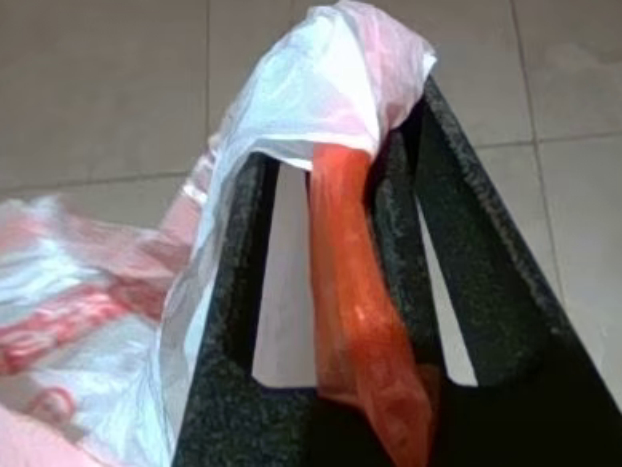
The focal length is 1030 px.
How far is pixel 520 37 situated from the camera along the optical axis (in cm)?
95.0

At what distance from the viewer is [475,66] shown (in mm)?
945

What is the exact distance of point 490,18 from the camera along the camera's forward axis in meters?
0.96

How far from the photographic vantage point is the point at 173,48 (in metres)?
0.99

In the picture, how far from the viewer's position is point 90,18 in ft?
3.33
